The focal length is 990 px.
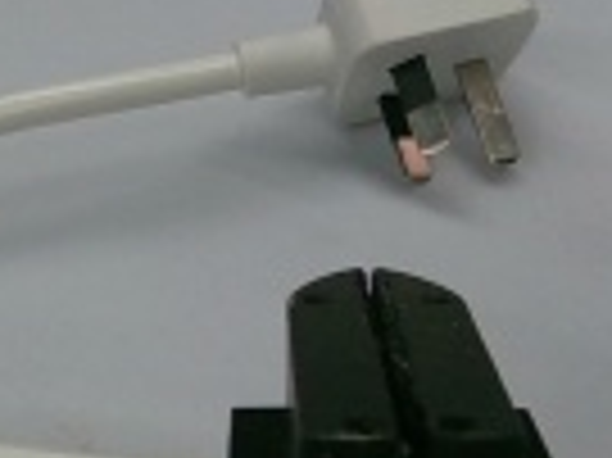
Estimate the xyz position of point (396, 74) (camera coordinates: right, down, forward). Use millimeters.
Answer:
(16, -27, 176)

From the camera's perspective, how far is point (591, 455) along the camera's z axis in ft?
0.467

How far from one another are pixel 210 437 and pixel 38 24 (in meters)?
0.131

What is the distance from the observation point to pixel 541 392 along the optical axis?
151 millimetres

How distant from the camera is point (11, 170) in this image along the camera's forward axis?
0.204m

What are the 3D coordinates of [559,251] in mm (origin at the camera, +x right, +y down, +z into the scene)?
(44, 4, 171)

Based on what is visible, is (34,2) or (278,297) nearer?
(278,297)

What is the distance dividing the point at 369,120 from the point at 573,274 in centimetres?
5.5

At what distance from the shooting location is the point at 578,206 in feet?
0.585

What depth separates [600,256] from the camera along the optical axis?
16.9 centimetres

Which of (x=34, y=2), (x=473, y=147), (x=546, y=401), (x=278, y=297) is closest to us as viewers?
(x=546, y=401)

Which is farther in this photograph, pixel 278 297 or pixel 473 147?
pixel 473 147

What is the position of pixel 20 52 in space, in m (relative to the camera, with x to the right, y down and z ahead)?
(-0.067, -0.041, 0.234)

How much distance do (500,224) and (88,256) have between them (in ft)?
0.249

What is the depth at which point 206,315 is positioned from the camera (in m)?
0.170

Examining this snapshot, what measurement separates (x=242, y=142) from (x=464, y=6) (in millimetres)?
54

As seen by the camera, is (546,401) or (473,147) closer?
(546,401)

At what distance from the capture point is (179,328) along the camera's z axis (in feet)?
0.553

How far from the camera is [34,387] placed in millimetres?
163

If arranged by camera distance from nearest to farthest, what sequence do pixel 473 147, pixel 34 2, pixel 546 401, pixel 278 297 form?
pixel 546 401
pixel 278 297
pixel 473 147
pixel 34 2

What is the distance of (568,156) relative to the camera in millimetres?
187

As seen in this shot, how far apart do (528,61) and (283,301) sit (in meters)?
0.079
